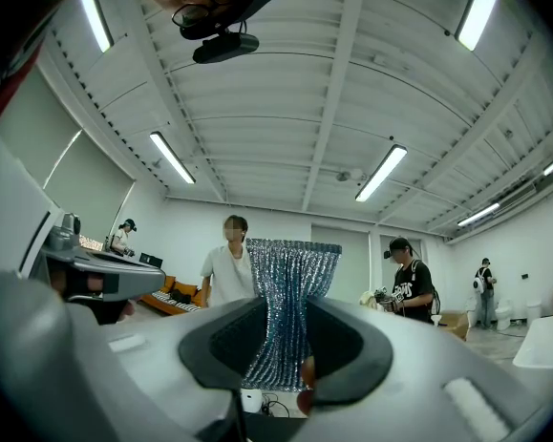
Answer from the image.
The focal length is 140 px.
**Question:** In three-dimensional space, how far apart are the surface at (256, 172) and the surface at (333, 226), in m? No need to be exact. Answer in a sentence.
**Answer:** Between the surface at (256, 172) and the surface at (333, 226), the distance is 2.0 m.

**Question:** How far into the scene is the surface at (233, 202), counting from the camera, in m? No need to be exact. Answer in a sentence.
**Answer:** The distance between the camera and the surface at (233, 202) comes out to 3.2 m.

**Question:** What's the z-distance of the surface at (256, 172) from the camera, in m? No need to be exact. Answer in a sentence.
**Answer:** Relative to the camera, the surface at (256, 172) sits at a depth of 2.4 m.

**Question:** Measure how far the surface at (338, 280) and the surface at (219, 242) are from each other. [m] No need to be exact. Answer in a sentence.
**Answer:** The segment joining the surface at (338, 280) and the surface at (219, 242) has a length of 2.6 m.

